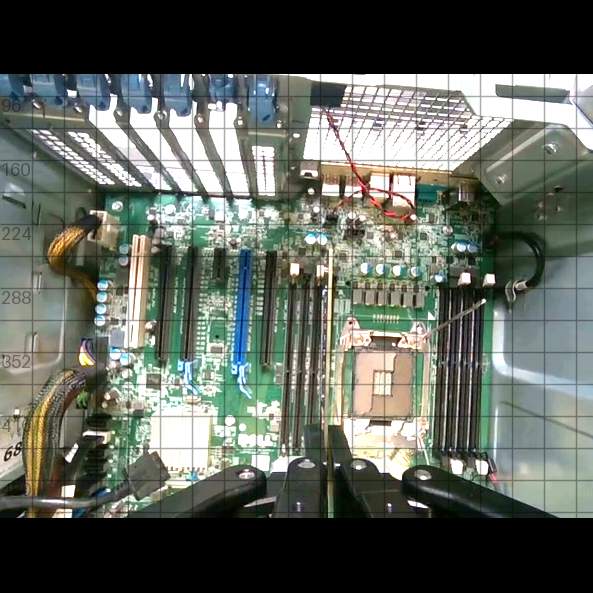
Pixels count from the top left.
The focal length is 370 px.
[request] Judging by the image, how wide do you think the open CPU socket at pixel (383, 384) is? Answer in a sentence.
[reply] The estimated width of the open CPU socket at pixel (383, 384) is 7.7 centimetres.
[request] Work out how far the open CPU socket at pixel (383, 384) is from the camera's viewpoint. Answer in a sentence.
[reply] Judging by eye, the open CPU socket at pixel (383, 384) is 29.6 centimetres from the camera.
